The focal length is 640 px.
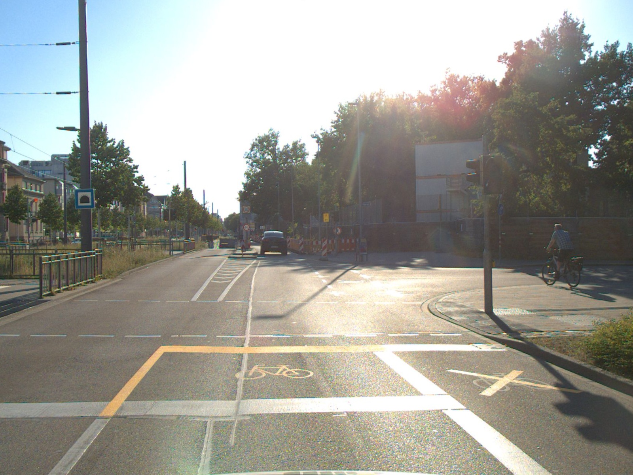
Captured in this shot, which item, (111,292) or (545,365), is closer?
(545,365)

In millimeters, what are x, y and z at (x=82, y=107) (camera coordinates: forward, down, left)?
(20186, -3940, 7471)

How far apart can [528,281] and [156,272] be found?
14.2 meters

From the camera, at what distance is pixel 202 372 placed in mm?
7199

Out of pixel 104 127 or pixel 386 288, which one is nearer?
pixel 386 288

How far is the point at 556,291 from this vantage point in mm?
16940

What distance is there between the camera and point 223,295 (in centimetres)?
1643

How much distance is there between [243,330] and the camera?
34.8 feet

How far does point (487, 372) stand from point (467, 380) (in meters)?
0.48

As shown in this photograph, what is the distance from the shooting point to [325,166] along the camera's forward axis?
240 feet

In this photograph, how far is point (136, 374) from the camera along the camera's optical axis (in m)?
7.06

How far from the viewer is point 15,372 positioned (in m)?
7.11

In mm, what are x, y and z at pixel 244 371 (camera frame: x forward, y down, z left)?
(7387, 1481, 831)

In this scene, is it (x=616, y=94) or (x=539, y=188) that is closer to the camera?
(x=539, y=188)

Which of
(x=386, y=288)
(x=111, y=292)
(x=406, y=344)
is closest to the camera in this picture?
(x=406, y=344)

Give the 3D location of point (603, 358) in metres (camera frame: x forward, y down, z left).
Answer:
(7.59, 1.35, -3.37)

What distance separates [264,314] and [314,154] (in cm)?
6272

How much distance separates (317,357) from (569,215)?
3256cm

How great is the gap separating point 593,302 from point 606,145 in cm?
4518

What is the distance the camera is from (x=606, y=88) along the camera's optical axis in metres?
54.7

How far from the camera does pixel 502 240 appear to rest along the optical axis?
36151mm

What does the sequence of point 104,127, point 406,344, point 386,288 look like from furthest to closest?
point 104,127 > point 386,288 > point 406,344

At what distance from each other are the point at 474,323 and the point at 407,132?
62659 mm
